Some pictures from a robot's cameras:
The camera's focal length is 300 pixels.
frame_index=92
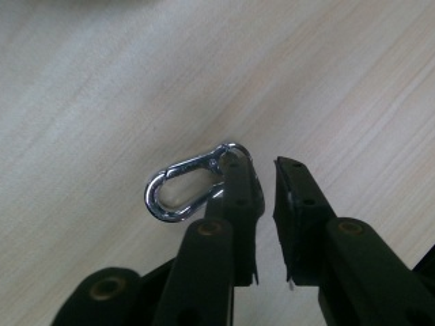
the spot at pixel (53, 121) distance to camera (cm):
11.8
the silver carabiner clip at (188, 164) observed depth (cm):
12.9
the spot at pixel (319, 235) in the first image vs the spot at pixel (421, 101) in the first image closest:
spot at pixel (319, 235) in the first image
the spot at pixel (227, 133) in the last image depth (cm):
13.2
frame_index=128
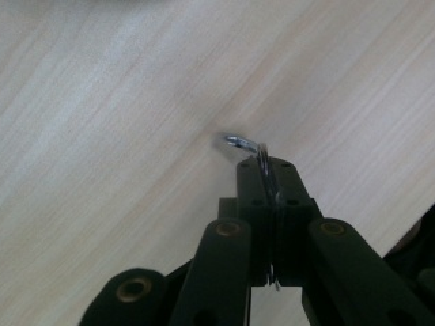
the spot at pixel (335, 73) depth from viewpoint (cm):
15.7
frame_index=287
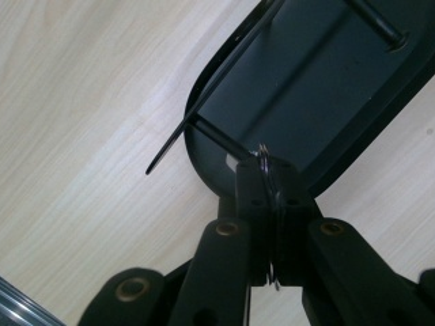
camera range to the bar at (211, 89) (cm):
27.8
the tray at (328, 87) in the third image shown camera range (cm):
27.4
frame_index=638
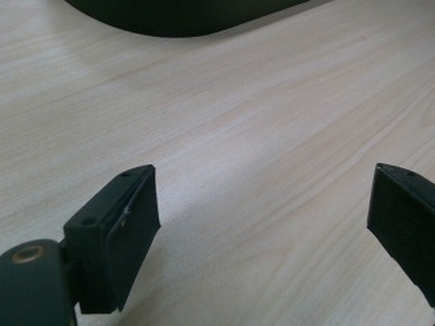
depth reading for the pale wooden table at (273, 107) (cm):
17.3
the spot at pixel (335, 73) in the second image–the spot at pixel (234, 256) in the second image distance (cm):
13.1
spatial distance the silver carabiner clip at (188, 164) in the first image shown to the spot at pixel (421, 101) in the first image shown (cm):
12.5
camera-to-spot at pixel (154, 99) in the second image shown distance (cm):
14.9
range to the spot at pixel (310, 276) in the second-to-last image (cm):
7.6
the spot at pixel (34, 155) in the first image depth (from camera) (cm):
11.9
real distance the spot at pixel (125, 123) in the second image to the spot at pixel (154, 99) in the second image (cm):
1.8
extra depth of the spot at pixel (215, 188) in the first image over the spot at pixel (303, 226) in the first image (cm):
5.6
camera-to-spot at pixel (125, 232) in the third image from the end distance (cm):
16.4
